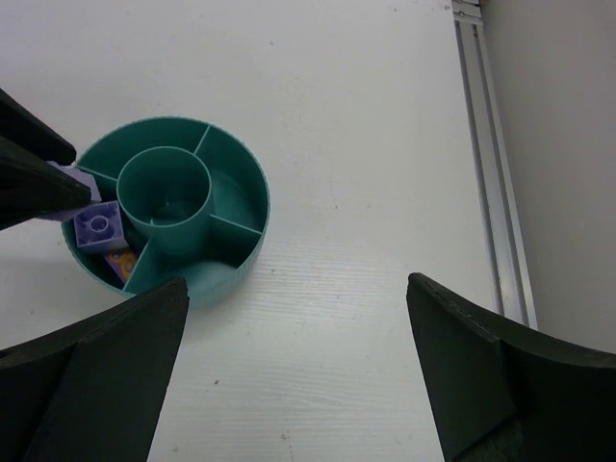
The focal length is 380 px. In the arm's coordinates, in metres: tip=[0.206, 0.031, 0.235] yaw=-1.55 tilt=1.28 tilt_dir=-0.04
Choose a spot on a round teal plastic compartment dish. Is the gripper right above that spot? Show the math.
Round teal plastic compartment dish: pixel (189, 187)
Spot straight below the gripper: (262, 346)
Offset right in the image ~ -0.070 m
Offset up in the image ~ 0.118 m
Image right, in the arm's axes = (cos(yaw), sin(yaw)) = (cos(-1.55), sin(-1.55)) = (0.021, -1.000)
Image up, in the arm's axes = (-sin(yaw), cos(yaw)) = (1.000, 0.021)
Move = offset right * image right + offset up * image up = -0.070 * (0.021, -1.000) + 0.118 * (1.000, 0.021) = (0.117, 0.072) m
New position = tip + move = (0.206, 0.031) + (0.117, 0.072) = (0.323, 0.103) m
Length of the move = sqrt(0.117**2 + 0.072**2) = 0.137 m
Lined up (within 0.02 m)? 0.137 >= 0.02, so no
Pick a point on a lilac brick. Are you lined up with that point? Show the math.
Lilac brick: pixel (99, 231)
Spot straight below the gripper: (262, 346)
Offset right in the image ~ -0.126 m
Offset up in the image ~ 0.069 m
Image right, in the arm's axes = (cos(yaw), sin(yaw)) = (cos(-1.55), sin(-1.55)) = (0.021, -1.000)
Image up, in the arm's axes = (-sin(yaw), cos(yaw)) = (1.000, 0.021)
Move = offset right * image right + offset up * image up = -0.126 * (0.021, -1.000) + 0.069 * (1.000, 0.021) = (0.066, 0.127) m
New position = tip + move = (0.206, 0.031) + (0.066, 0.127) = (0.272, 0.158) m
Length of the move = sqrt(0.066**2 + 0.127**2) = 0.143 m
Lined up (within 0.02 m)? 0.143 >= 0.02, so no
